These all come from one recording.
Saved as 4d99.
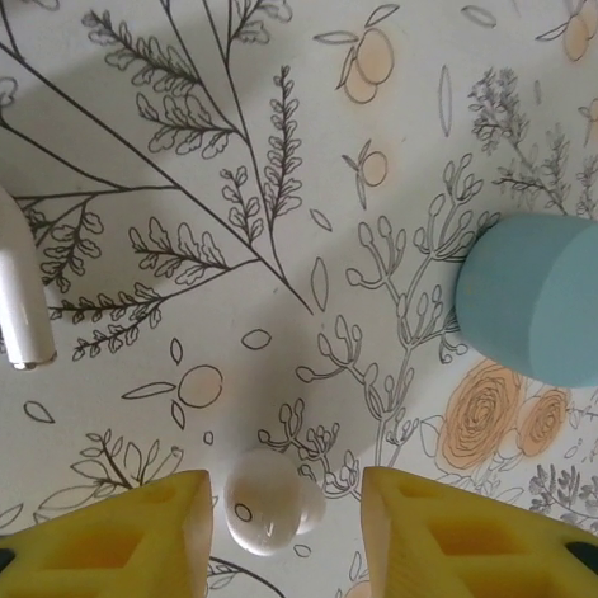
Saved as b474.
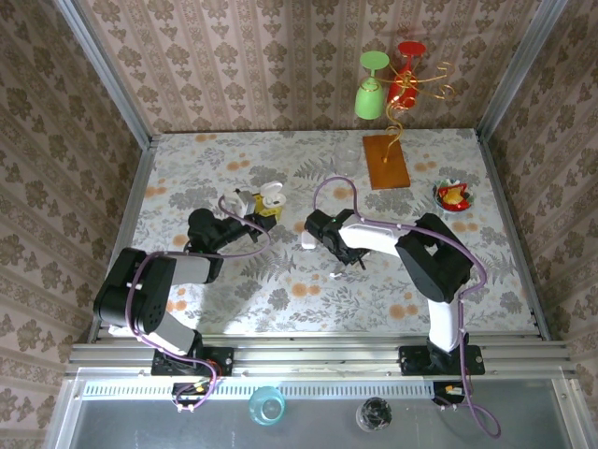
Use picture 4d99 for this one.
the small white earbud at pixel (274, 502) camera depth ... 0.10m
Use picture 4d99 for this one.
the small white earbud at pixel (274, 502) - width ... 0.02m
